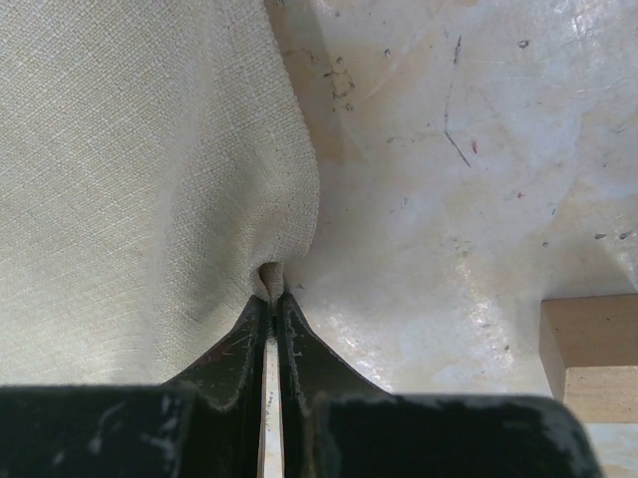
Prompt: I'd like to know which is nearer the camera: the small wooden block located at x=605, y=357 or pixel x=222, y=329.
Response: The small wooden block located at x=605, y=357

Prompt: From the camera's point of view, is pixel x=399, y=232 more than 57 mm away?
Response: Yes

Prompt: How far does the small wooden block located at x=605, y=357 sit from pixel x=362, y=222?
Response: 71 mm

Prompt: Along the viewing direction, how far away is pixel x=117, y=40?
Response: 105 mm

